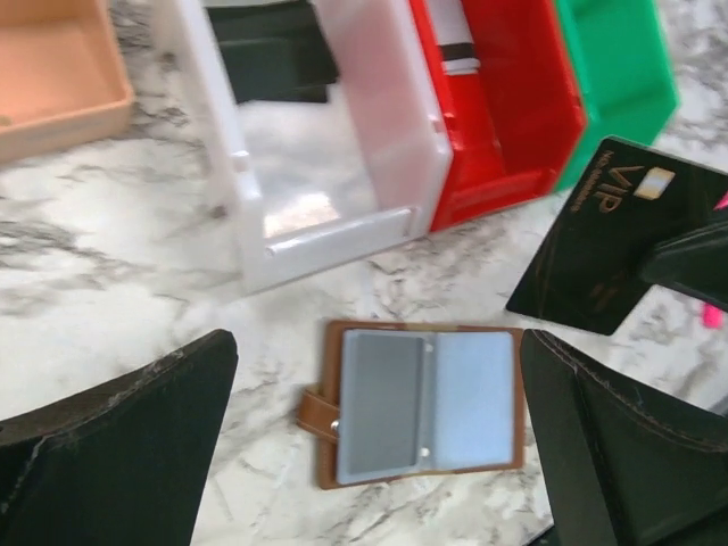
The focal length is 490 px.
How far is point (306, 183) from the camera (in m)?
0.312
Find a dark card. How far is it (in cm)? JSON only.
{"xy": [645, 196], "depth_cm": 17.7}
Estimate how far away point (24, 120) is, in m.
0.238
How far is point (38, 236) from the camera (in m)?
0.241
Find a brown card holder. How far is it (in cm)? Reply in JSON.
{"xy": [316, 415], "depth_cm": 29.4}
